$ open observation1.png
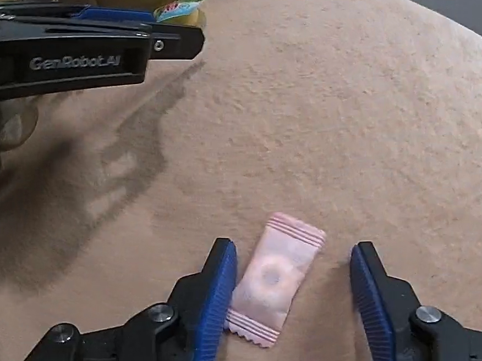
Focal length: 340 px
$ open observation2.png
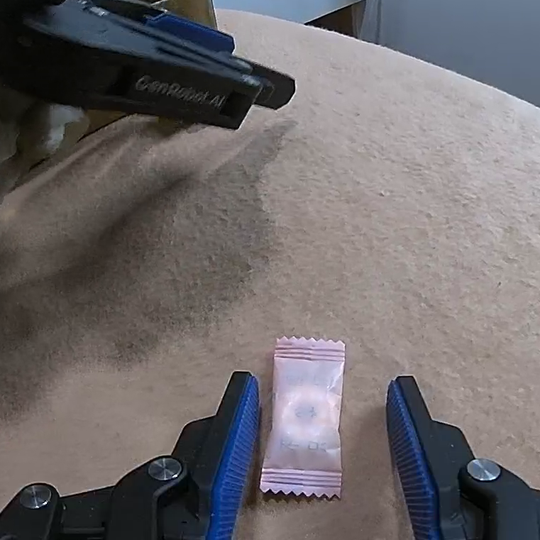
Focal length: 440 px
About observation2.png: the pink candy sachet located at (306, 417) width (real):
2.0cm.
